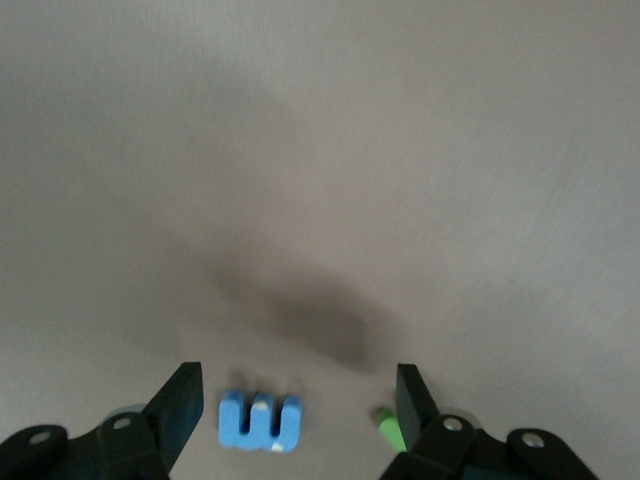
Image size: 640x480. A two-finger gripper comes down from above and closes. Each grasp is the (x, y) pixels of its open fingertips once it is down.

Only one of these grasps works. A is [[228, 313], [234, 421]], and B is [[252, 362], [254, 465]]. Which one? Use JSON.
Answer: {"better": "B", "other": "finger_hits_object"}

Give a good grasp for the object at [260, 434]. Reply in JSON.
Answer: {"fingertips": [[261, 459], [263, 371]]}

